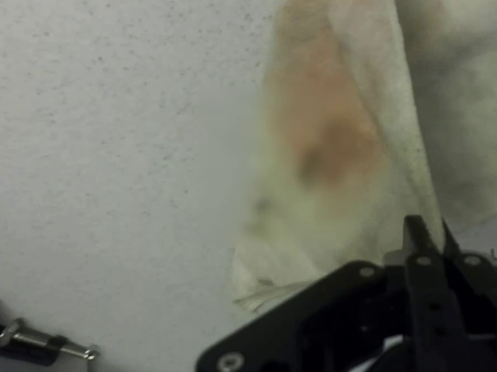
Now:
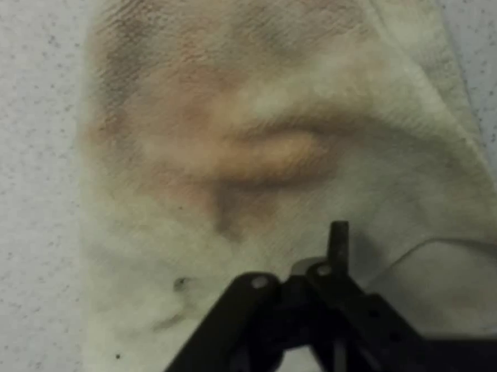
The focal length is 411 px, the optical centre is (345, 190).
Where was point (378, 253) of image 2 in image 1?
[476, 146]
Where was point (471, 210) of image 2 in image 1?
out of view
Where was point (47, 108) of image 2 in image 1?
[244, 66]
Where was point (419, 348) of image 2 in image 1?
on the gripper
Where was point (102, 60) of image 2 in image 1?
[283, 28]
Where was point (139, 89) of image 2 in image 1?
[307, 45]
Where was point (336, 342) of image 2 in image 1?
on the gripper
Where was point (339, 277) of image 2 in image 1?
on the gripper
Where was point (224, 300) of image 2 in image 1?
on the gripper
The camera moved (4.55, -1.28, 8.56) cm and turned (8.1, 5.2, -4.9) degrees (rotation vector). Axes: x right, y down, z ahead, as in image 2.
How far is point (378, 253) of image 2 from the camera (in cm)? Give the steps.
Match in image 1: (476, 146)
Lens distortion: small
With the camera's turn undone = (476, 146) rotated by (-8.1, -5.2, 4.9) degrees = (436, 214)
Parallax in x = 436 - 378 = 58 px
Pixels from centre = 436 - 345 = 91 px
Depth = (focal length * move right - pixels from centre * move ahead) / parallax = (411 * 4.55 - 91 * 8.56) / 58 = (1870.05 - 778.96) / 58 = 1091.09 / 58 = 18.8 cm
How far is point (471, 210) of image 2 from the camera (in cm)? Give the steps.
Match in image 1: out of view, so can't triangulate
Depth: about 17.0 cm
